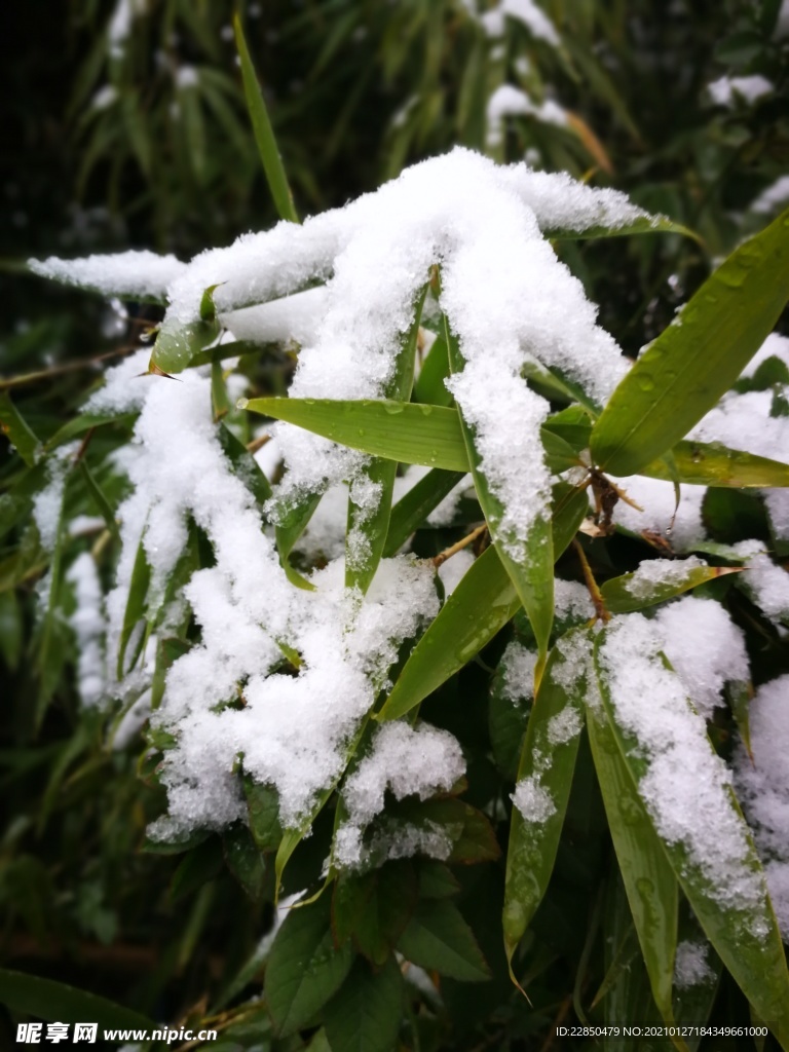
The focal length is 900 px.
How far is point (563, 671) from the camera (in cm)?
23.9
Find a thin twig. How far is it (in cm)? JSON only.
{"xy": [592, 584], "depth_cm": 24.3}
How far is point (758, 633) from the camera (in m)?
0.266
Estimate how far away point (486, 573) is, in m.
0.231
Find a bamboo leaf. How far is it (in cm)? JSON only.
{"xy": [529, 551], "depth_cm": 21.1}
